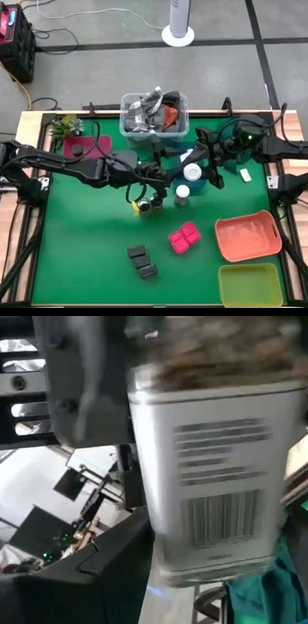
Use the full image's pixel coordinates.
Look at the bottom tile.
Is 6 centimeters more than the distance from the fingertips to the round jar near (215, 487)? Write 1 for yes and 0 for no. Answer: 1
